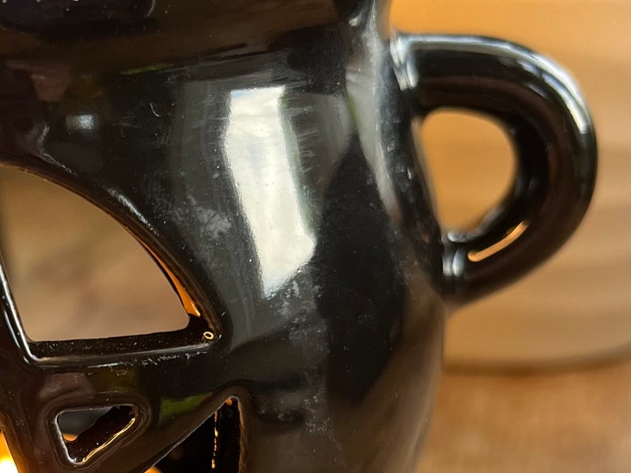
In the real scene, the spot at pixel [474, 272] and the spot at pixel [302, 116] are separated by 4cm, point to point.
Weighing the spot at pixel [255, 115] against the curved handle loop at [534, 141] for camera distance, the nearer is the spot at pixel [255, 115].
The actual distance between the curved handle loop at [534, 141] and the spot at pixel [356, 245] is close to 3cm.
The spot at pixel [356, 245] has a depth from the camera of 18cm.
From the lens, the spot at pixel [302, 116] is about 17cm away.
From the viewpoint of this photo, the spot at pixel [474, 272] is 20cm away.
